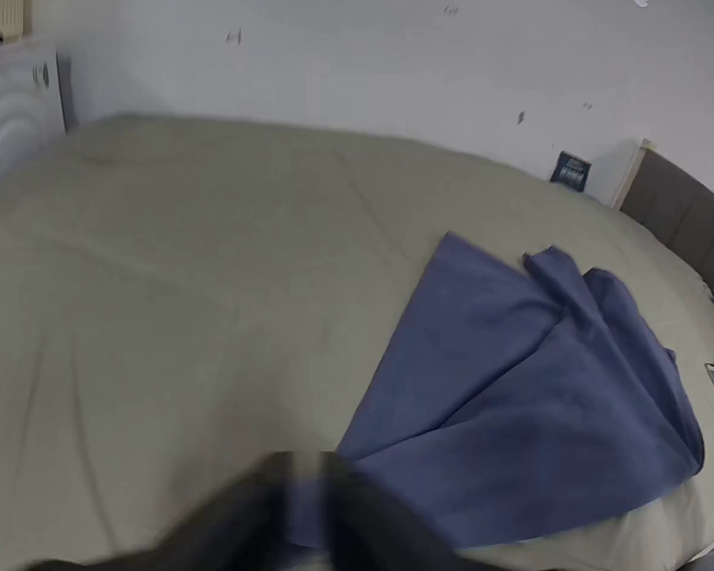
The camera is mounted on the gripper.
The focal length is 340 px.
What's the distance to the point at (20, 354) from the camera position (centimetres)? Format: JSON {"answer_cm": 18.8}
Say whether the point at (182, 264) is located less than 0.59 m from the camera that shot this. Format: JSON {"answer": true}
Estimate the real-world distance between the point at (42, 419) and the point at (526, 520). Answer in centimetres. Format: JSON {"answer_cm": 36.7}
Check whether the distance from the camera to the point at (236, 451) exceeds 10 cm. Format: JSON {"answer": true}
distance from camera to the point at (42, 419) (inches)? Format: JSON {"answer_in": 6.2}
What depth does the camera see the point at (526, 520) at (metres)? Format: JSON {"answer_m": 0.193}
